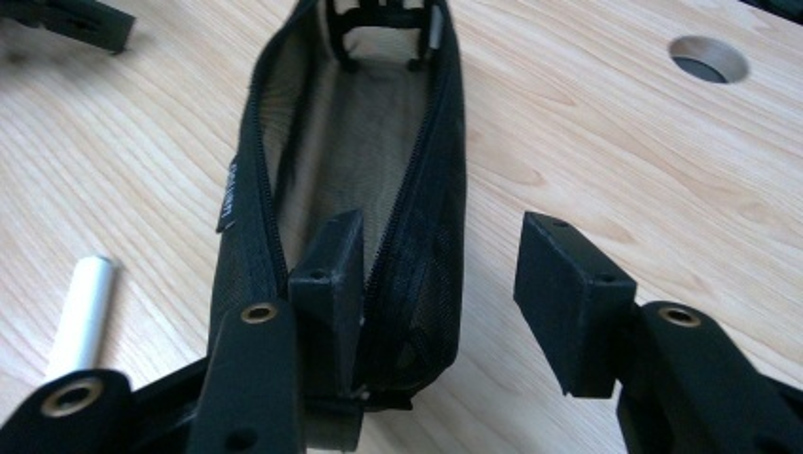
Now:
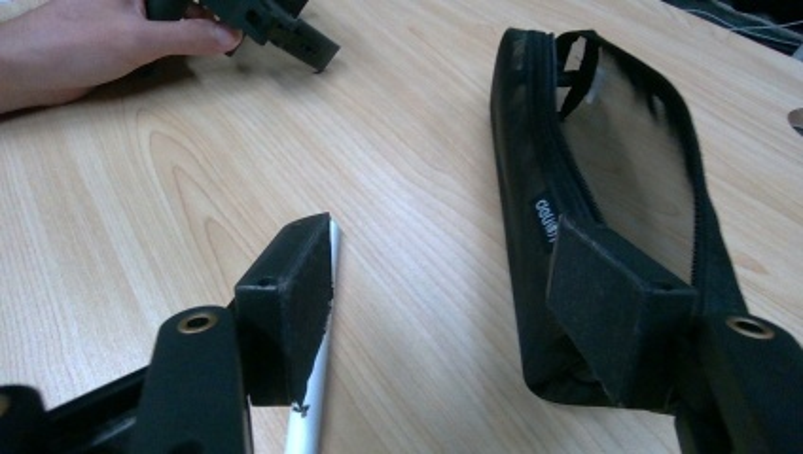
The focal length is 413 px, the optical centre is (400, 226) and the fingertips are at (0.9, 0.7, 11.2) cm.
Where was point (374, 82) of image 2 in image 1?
[187, 59]
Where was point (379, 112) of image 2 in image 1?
[190, 99]
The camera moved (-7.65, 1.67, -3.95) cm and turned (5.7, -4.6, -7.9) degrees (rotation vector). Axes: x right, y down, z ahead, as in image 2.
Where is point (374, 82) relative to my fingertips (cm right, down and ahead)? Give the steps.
Match in image 1: (187, 59)
Lens distortion: small
Without the rotation = (187, 59) rotated by (-5.7, 4.6, 7.9) degrees = (254, 87)
Parallax in x = 254 - 374 = -120 px
Pixels from centre = 254 - 400 = -146 px
Depth = (focal length × move right - pixels from centre × move ahead) / parallax = (413 × (-7.65) - (-146) × (-3.95)) / (-120) = (-3159.45 - 576.7) / (-120) = -3736.15 / (-120) = 31.1 cm
Right of the camera = (x - centre x) × depth / focal length = (374 - 400) × 31.1 / 413 = -2.0 cm
Down from the camera = (y - centre y) × depth / focal length = (82 - 226) × 31.1 / 413 = -10.8 cm
Offset = (right, down, depth) - fingertips = (-2.0, -10.8, 31.1) - (0.9, 0.7, 11.2) = (-2.9, -11.5, 19.9) cm
Between the fingers? no
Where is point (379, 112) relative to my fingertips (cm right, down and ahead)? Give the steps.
Match in image 1: (190, 99)
Lens distortion: small
Without the rotation = (190, 99) rotated by (-5.7, 4.6, 7.9) degrees = (250, 123)
Parallax in x = 250 - 379 = -129 px
Pixels from centre = 250 - 400 = -150 px
Depth = (focal length × move right - pixels from centre × move ahead) / parallax = (413 × (-7.65) - (-150) × (-3.95)) / (-129) = (-3159.45 - 592.5) / (-129) = -3751.95 / (-129) = 29.1 cm
Right of the camera = (x - centre x) × depth / focal length = (379 - 400) × 29.1 / 413 = -1.5 cm
Down from the camera = (y - centre y) × depth / focal length = (112 - 226) × 29.1 / 413 = -8.0 cm
Offset = (right, down, depth) - fingertips = (-1.5, -8.0, 29.1) - (0.9, 0.7, 11.2) = (-2.4, -8.7, 17.9) cm
Between the fingers? no
